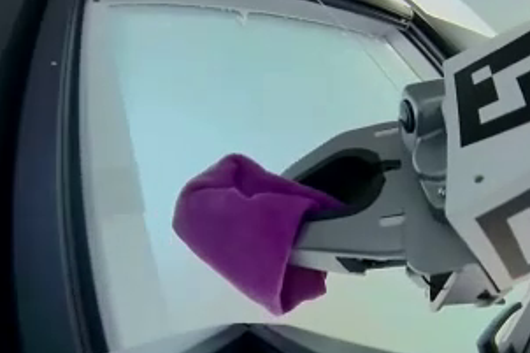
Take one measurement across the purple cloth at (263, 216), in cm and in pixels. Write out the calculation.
Physical size ~ 7.1 cm
Endpoints: (232, 284), (282, 178)
Size in pixels = sqrt((282 - 232)**2 + (284 - 178)**2) = 117 px
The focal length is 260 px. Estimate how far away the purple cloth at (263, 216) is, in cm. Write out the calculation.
Distance = focal length * physical size / size in pixels = 260 * 7.1 / 117 = 15.8 cm
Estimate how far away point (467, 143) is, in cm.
7.3
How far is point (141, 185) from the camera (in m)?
0.254
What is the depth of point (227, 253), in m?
0.152
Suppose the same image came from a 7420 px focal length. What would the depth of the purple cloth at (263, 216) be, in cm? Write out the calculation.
Distance = focal length * physical size / size in pixels = 7420 * 7.1 / 117 = 450.3 cm
